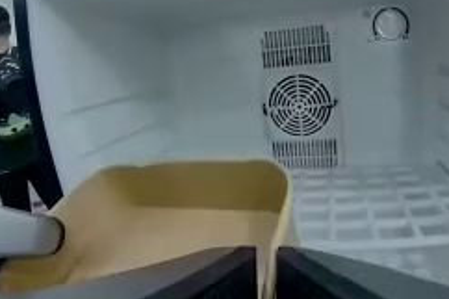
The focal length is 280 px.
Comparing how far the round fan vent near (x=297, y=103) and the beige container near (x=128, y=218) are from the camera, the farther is the round fan vent.
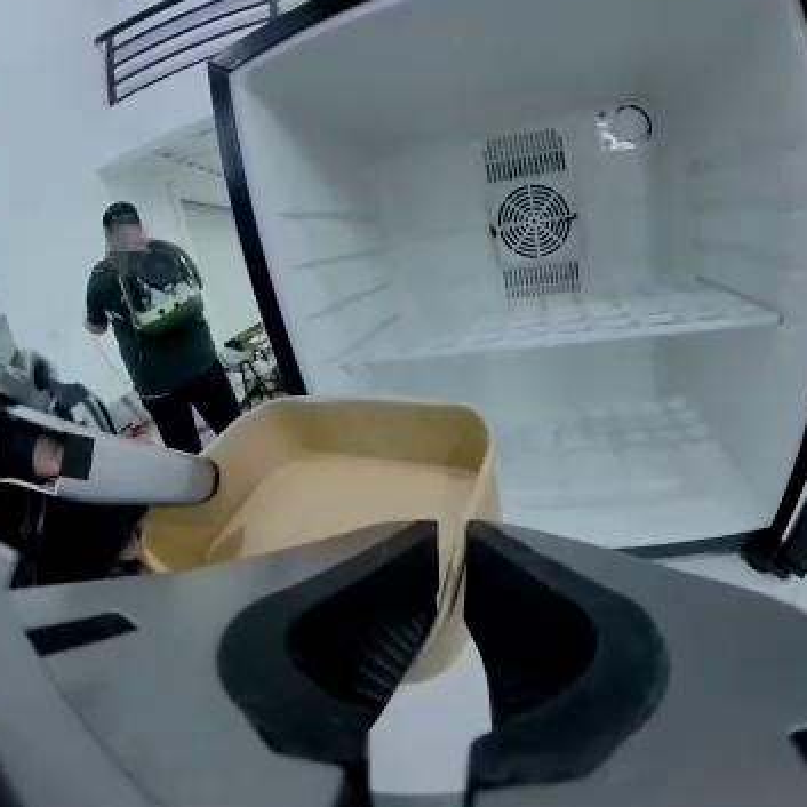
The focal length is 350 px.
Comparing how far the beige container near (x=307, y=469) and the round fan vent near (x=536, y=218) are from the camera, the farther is the round fan vent.
